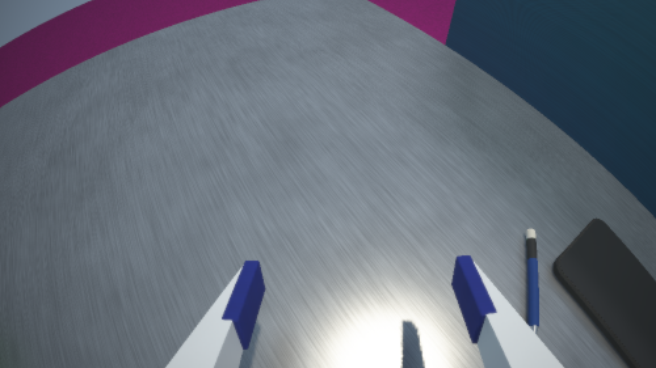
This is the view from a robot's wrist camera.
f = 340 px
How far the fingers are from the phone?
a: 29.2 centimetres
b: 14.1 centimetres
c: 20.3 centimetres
c
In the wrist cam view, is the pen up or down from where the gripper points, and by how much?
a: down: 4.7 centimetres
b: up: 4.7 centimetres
a
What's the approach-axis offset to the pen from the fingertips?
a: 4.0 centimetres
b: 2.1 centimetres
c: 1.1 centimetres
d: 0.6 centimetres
a
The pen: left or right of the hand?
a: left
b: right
b
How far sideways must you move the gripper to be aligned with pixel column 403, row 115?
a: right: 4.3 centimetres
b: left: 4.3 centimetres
a
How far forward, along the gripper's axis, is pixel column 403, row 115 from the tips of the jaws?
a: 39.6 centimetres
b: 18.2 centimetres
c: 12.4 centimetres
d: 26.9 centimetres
b
